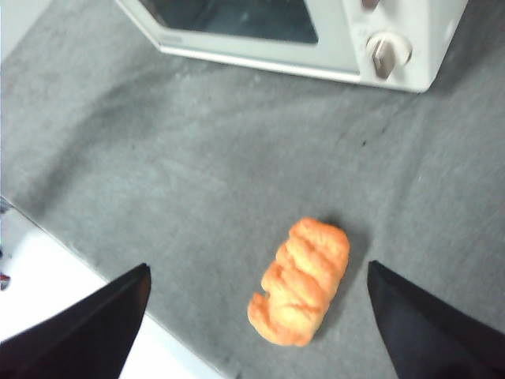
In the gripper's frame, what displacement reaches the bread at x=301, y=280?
Right: 3.3 centimeters; down: 9.8 centimeters; forward: 13.2 centimeters.
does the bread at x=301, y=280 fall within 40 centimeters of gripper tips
Yep.
